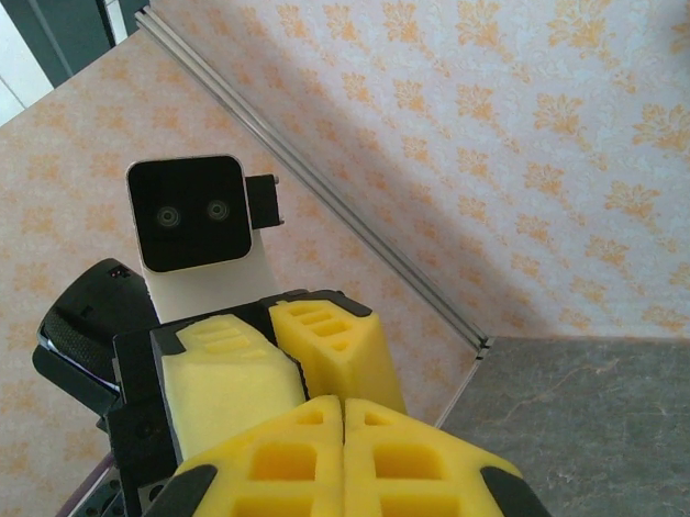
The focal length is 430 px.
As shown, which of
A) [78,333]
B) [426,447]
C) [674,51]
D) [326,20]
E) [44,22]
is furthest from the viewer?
[44,22]

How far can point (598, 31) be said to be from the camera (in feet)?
1.148

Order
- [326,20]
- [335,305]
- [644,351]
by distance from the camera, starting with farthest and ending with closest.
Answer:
[644,351], [326,20], [335,305]

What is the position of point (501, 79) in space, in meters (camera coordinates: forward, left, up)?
(0.441, -0.163, 0.186)

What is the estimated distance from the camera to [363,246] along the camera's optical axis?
896 mm

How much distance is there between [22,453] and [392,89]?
30.47 inches

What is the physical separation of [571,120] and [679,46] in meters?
0.109

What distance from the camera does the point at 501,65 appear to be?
1.407 feet

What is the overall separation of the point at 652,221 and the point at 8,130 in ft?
3.107

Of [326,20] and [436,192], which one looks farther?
[436,192]

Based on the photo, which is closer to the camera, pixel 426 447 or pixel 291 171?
pixel 426 447

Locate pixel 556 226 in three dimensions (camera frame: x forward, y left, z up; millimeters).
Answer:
(550, -273, 41)

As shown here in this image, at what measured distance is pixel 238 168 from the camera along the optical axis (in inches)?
6.56

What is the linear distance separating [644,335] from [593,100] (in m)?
0.373

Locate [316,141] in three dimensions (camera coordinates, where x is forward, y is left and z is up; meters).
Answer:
(0.778, 0.051, 0.213)

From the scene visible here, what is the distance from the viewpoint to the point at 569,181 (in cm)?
48.4

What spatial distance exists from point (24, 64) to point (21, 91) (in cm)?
17.7

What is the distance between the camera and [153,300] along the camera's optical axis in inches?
6.56

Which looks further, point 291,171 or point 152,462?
point 291,171

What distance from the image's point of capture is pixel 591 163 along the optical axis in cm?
44.7

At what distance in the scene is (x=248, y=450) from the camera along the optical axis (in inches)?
2.69

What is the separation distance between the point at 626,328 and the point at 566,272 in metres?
0.119

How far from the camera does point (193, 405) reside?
9.7 cm
